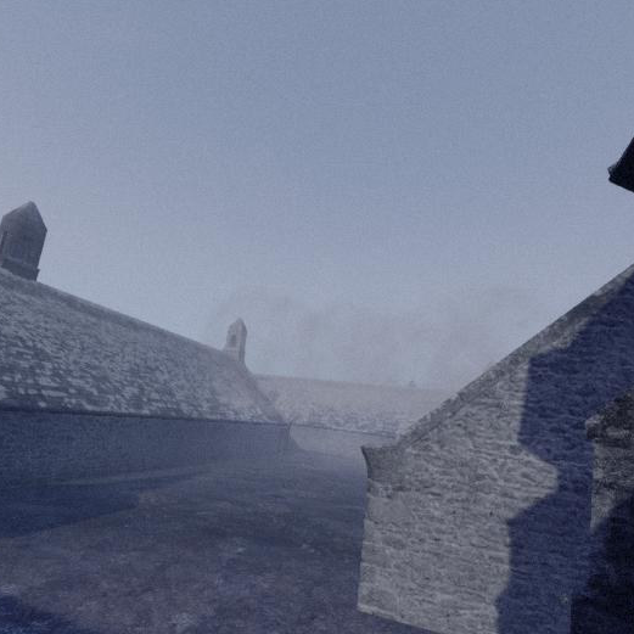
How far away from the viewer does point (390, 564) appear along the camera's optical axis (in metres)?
7.81

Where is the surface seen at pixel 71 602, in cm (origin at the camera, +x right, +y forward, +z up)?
(-441, 639, -514)

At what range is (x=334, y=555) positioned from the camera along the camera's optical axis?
10751mm

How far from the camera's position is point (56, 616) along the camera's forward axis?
5937 millimetres

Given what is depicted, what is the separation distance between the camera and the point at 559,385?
26.5 feet

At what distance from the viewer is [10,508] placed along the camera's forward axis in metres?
10.8

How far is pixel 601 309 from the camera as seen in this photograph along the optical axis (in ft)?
27.3

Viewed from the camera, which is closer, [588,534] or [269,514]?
[588,534]

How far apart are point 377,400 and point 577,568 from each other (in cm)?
4180

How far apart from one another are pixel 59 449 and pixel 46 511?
424 cm

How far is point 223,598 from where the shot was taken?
738 cm

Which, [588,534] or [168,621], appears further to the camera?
[588,534]

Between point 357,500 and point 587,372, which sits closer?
point 587,372

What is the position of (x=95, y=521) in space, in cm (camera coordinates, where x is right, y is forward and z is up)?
(-655, 1074, -607)

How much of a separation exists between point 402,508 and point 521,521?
2227mm

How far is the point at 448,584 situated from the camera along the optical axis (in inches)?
295

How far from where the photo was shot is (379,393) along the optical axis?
163 feet

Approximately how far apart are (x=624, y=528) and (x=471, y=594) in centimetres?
463

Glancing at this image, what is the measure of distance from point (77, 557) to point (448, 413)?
351 inches

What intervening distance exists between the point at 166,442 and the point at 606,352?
65.5 feet

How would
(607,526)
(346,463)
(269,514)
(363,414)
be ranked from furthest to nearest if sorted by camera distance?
(363,414) > (346,463) > (269,514) > (607,526)

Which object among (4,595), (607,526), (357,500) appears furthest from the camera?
(357,500)

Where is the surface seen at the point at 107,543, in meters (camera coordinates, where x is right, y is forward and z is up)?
(-5.35, 9.27, -5.81)
